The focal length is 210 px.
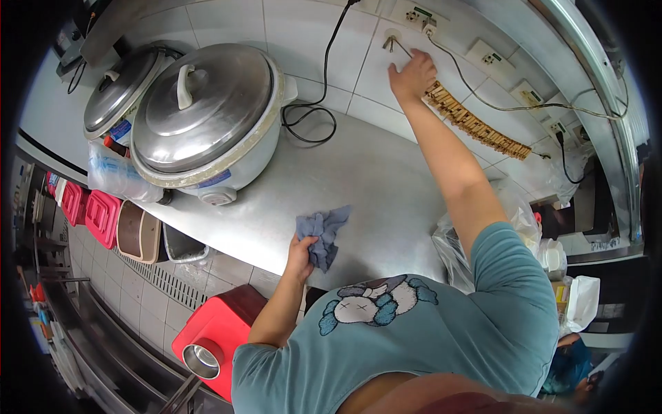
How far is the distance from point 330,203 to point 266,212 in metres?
0.198

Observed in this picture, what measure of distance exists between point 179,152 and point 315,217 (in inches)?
14.43

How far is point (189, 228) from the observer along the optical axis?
557 millimetres

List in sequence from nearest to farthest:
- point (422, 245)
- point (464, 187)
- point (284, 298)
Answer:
point (464, 187), point (284, 298), point (422, 245)

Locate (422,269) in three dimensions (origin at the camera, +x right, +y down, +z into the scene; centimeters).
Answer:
(29.6, 21.2, 66.0)

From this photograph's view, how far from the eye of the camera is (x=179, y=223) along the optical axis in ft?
1.820

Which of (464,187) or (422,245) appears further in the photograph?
(422,245)

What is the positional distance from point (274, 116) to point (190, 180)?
22.1 centimetres

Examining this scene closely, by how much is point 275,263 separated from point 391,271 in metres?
0.363

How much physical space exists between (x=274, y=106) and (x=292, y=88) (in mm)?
112

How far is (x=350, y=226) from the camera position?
659 millimetres

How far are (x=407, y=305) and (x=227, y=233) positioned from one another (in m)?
0.547

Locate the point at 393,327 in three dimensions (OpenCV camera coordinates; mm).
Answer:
(70, 145, 218)

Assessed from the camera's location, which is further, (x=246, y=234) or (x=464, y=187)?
(x=246, y=234)

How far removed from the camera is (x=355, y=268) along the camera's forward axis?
2.070 ft

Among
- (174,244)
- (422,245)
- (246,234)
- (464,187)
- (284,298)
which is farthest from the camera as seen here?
(174,244)

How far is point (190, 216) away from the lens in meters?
0.571

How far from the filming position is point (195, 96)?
0.334 m

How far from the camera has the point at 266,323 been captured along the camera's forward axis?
39.3 centimetres

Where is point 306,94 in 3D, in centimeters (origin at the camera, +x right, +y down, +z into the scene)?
(-10.0, -39.6, 66.3)

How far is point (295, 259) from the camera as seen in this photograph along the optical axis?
18.91 inches

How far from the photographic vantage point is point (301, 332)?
0.268m

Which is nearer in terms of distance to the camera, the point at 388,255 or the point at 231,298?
the point at 388,255
